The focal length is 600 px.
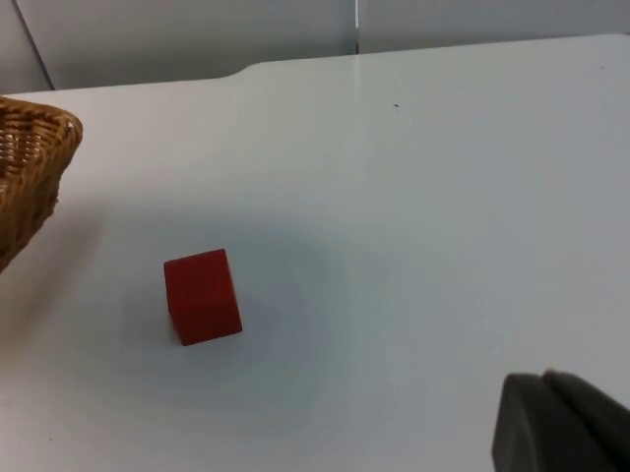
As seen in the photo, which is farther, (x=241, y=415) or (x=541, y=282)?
(x=541, y=282)

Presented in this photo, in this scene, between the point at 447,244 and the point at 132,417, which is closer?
the point at 132,417

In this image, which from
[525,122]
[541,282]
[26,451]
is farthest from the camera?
[525,122]

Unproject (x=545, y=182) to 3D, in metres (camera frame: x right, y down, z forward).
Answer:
(0.222, -0.068, 0.580)

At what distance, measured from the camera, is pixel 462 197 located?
1.879ft

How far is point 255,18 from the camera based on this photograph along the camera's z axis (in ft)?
2.479

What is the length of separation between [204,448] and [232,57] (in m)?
0.545

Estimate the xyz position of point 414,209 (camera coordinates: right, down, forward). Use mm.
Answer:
(95, -41, 564)

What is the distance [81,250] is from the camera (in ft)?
1.809

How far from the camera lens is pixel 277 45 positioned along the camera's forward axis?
78.1 cm

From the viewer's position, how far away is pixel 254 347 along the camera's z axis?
0.470 metres

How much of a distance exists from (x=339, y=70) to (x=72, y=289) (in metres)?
0.412

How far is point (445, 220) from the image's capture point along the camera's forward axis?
553 millimetres

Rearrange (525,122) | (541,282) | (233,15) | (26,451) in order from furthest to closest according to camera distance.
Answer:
(233,15) → (525,122) → (541,282) → (26,451)

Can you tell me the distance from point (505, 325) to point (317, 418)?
16.5cm

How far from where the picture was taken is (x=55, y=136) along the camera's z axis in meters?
0.479

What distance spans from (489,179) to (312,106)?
0.222 m

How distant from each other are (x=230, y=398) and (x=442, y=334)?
16.9 cm

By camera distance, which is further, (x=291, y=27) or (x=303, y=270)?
(x=291, y=27)

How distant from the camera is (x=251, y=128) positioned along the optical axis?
66.7 centimetres

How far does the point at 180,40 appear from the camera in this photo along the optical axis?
77.5 cm

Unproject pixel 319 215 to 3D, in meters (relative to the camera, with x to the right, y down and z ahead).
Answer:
(0.005, -0.035, 0.566)

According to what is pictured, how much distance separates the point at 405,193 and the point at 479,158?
9.2 centimetres
